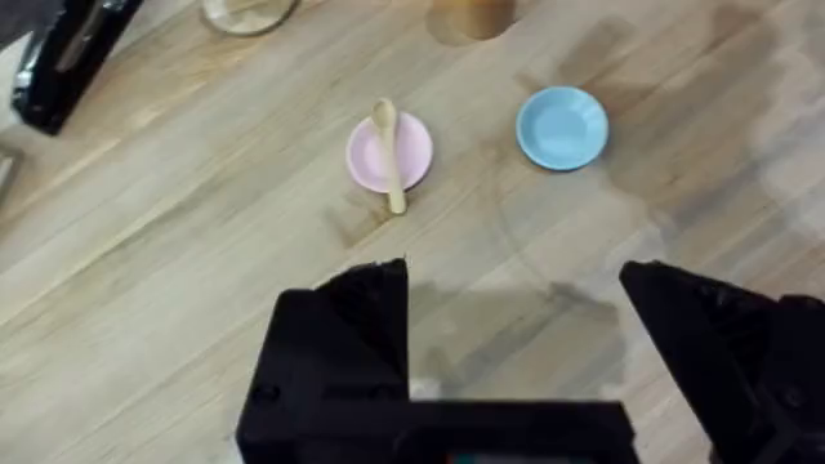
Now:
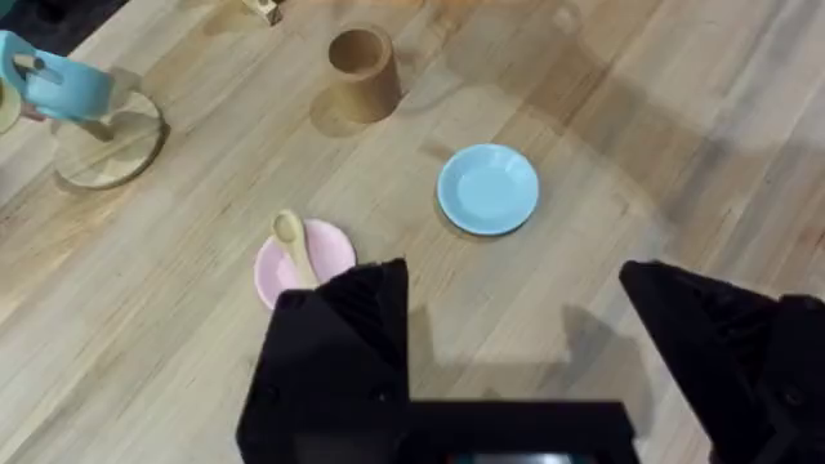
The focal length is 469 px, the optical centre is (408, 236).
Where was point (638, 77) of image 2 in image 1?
[736, 64]
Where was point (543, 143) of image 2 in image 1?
[625, 101]
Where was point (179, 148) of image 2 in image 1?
[307, 17]
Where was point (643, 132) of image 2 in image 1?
[719, 116]
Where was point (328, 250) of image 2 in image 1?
[412, 144]
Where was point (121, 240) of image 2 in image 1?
[245, 85]
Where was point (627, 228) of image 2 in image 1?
[669, 196]
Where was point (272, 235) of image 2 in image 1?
[370, 116]
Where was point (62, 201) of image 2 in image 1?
[202, 37]
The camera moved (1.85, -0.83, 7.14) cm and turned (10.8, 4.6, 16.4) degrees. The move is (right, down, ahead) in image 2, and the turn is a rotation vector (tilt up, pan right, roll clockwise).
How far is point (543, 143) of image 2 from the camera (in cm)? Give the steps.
Match in image 1: (625, 101)
Lens distortion: small
With the camera's turn undone = (625, 101) rotated by (-10.8, -4.6, -16.4) degrees = (542, 148)
Disparity in y = 148 − 143 = 5 px, too small to triangulate
Depth ≈ 39.3 cm
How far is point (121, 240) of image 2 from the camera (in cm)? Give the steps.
Match in image 1: (245, 85)
Lens distortion: small
With the camera's turn undone = (245, 85) rotated by (-10.8, -4.6, -16.4) degrees = (184, 230)
Disparity in x = 184 − 121 = 63 px
Pixels from centre = 184 − 408 = -224 px
Depth = (focal length × move right − pixels from centre × move ahead) ÷ disparity = (469 × 1.85 − (-224) × 7.14) ÷ 63 = (867.65 − (-1599.36)) ÷ 63 = 2467.01 ÷ 63 = 39.2 cm
